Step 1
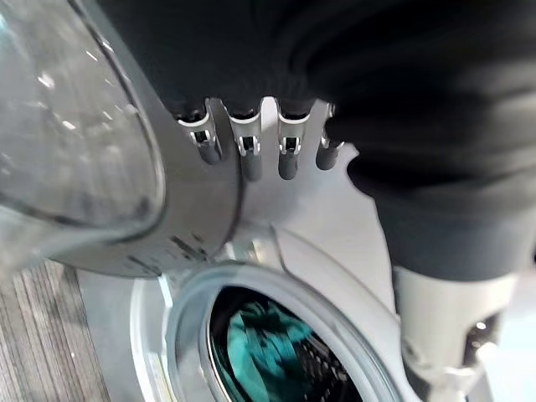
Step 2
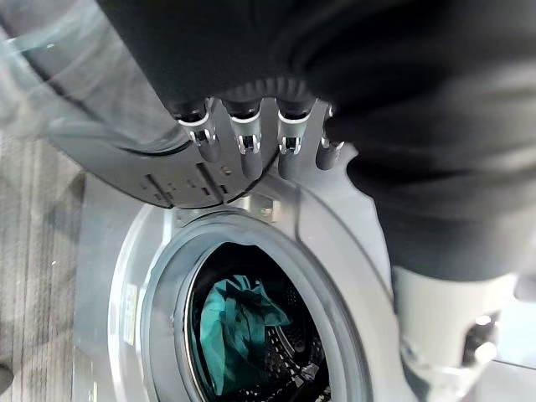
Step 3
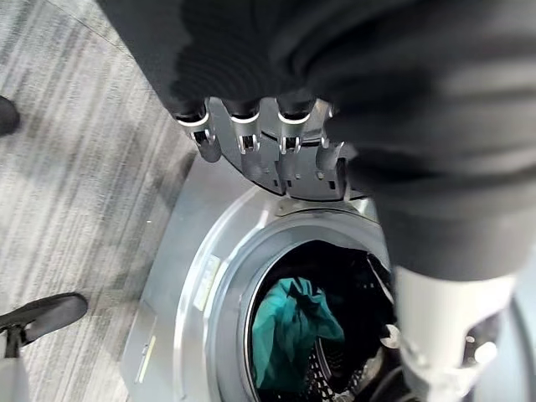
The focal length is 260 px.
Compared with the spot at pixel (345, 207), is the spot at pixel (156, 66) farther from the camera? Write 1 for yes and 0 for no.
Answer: 0
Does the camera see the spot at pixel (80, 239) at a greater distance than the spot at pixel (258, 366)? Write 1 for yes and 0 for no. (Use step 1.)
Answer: 0
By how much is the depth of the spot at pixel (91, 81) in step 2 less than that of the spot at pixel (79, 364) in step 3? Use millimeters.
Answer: 292 millimeters
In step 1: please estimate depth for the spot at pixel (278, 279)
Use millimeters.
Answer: 265 millimeters
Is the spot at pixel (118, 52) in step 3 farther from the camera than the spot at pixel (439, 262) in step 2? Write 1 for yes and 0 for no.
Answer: 1
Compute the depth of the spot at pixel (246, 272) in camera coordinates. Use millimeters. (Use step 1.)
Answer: 288 millimeters
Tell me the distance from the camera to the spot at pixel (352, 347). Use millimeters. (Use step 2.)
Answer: 217 millimeters
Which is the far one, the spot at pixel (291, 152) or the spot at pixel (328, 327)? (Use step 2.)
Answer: The spot at pixel (328, 327)
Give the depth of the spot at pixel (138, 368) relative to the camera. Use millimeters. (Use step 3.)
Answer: 464 millimeters
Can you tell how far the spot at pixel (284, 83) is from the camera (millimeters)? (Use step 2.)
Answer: 78 millimeters
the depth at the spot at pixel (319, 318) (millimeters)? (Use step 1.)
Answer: 246 millimeters
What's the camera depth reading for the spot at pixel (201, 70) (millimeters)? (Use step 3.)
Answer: 77 millimeters
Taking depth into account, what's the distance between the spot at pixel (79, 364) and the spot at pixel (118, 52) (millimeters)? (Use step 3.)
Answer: 616 millimeters
